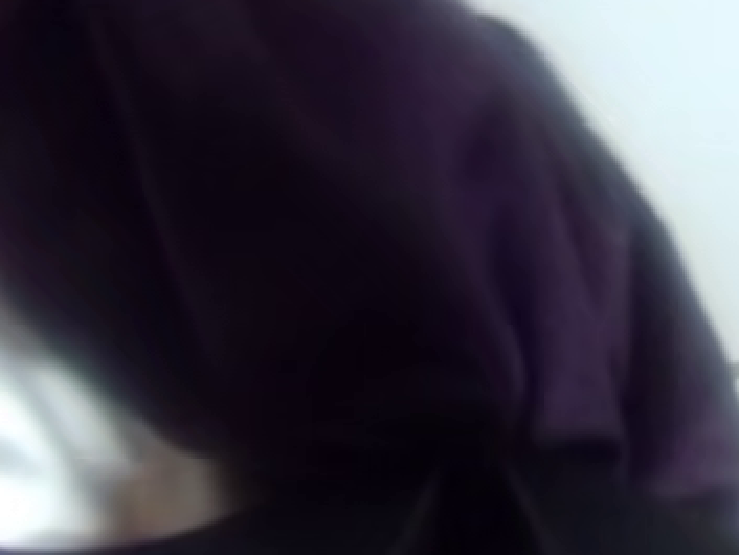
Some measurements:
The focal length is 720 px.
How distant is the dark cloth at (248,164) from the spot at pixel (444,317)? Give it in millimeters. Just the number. 41
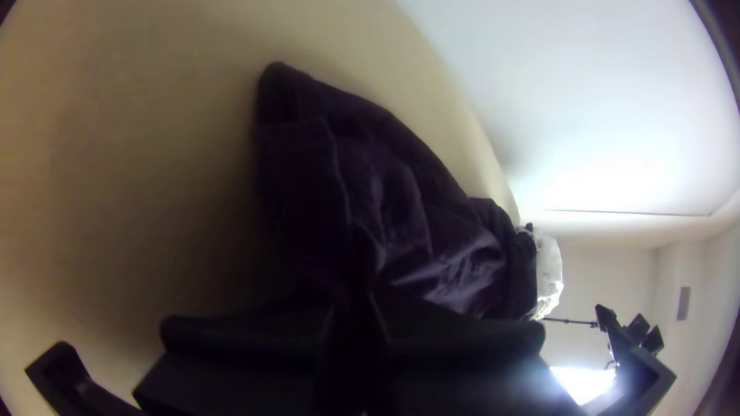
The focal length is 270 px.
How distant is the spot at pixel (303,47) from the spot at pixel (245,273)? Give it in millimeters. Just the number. 140
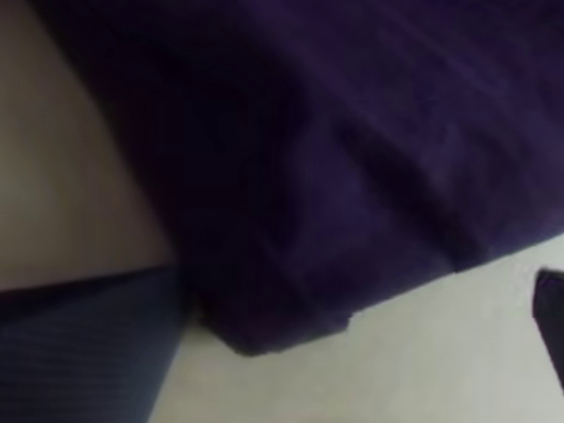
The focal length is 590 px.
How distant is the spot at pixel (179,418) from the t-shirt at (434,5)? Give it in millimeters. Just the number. 111
